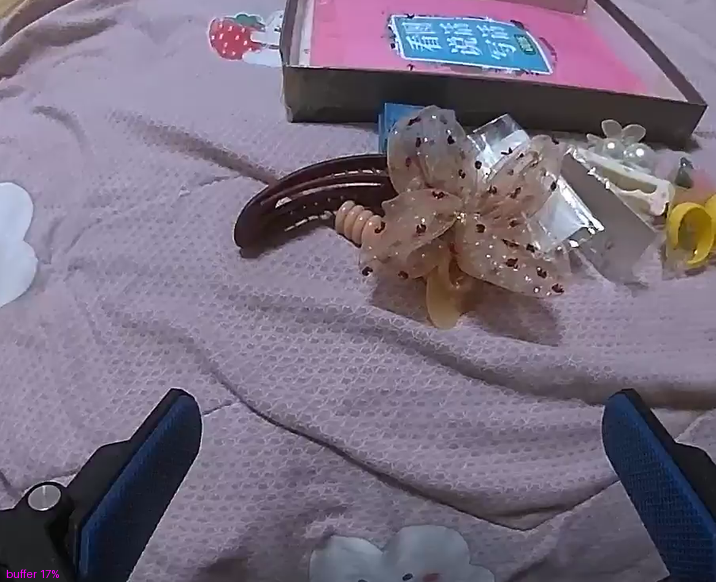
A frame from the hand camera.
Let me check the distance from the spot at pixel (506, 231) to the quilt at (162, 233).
Best guess: 16.4 cm.
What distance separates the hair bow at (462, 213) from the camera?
20.6 cm or so.
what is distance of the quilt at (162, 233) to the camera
About 22.9 cm from the camera.
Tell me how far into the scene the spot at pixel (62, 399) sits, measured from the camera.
Depth: 18.6 cm.
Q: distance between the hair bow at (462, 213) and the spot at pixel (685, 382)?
~14.2 cm
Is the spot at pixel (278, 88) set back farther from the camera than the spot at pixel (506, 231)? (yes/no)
Yes.
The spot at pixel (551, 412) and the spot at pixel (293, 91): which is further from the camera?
The spot at pixel (293, 91) is more distant.
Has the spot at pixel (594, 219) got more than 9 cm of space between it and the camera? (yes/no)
Yes.
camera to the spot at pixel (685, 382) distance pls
That's 20.1 cm.
